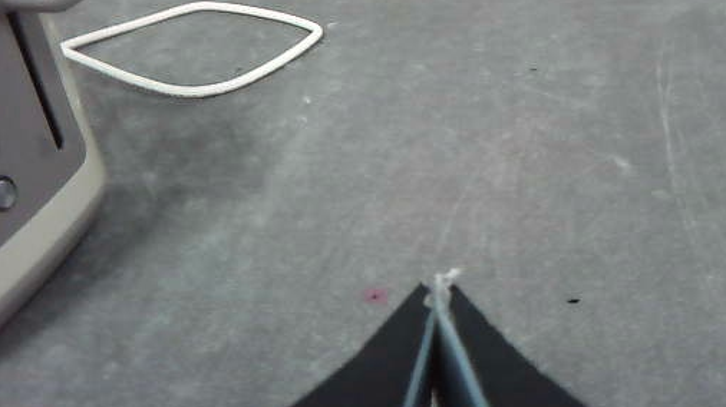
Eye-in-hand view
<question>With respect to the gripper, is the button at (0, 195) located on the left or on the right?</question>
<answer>Pretty sure it's left.</answer>
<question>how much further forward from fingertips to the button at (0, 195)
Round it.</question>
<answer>Still 0.12 m.</answer>
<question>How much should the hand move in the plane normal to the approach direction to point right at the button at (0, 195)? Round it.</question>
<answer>Move the gripper 0.17 m left and 0.03 m down.</answer>
